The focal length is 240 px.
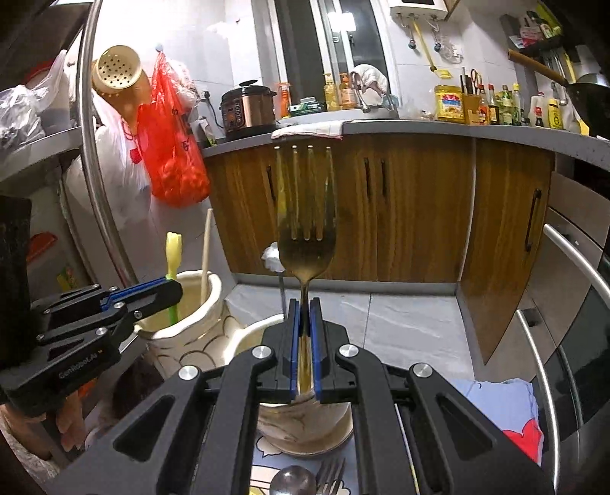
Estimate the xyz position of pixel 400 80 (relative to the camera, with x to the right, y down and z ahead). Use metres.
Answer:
(0.582, -1.003, 1.025)

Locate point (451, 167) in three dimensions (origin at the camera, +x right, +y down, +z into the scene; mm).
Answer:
(570, -315, 724)

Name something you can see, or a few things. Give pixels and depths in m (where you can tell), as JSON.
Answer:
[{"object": "gold fork", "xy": [307, 251], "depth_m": 0.106}, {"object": "silver fork", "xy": [331, 472]}, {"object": "silver spoon", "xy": [294, 482]}, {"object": "patterned cloth", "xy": [507, 404]}]

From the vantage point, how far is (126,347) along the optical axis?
0.357 metres

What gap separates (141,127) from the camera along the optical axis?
55.6 centimetres

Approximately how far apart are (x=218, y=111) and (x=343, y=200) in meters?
0.878

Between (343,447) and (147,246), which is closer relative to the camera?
(343,447)

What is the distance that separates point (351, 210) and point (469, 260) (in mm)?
561

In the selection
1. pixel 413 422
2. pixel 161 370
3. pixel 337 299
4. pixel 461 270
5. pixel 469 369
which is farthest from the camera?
pixel 337 299

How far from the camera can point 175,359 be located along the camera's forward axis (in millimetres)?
136

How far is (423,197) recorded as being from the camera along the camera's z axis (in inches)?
32.23

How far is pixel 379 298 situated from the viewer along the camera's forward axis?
1102 mm

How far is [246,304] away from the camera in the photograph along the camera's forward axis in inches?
47.34

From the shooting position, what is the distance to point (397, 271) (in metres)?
1.011

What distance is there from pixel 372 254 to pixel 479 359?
644 millimetres

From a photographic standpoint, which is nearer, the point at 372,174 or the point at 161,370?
the point at 161,370

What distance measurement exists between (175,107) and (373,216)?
912 millimetres

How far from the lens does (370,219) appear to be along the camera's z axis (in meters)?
0.935
